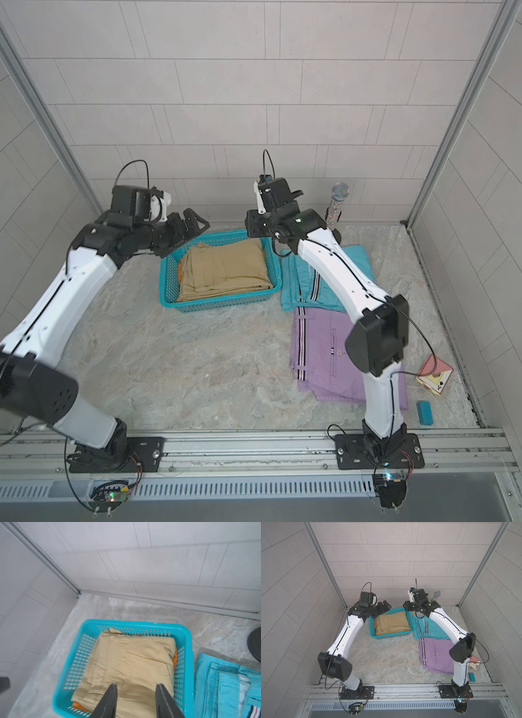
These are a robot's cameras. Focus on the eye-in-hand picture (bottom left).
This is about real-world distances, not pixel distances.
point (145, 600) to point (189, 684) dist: 336 millimeters.
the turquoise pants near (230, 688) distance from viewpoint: 237 millimeters.
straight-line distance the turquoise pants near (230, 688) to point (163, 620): 250 millimeters.
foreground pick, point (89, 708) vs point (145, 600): Point (89, 708).
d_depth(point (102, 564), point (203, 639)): 92 millimeters.
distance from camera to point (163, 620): 409 millimeters.
